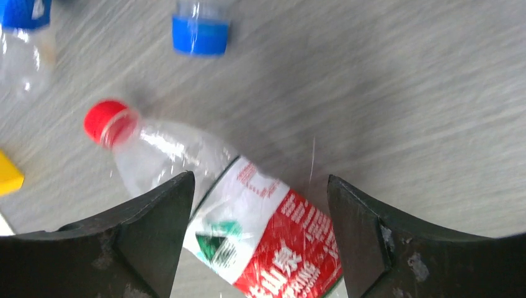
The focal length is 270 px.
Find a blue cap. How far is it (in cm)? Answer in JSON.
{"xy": [200, 34], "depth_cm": 13.7}
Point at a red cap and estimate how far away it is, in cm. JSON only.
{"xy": [110, 107], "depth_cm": 17.4}
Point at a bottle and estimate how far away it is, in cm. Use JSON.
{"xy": [254, 223], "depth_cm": 13.9}
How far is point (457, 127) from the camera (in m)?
0.137
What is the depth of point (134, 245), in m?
0.084
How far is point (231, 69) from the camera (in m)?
0.171
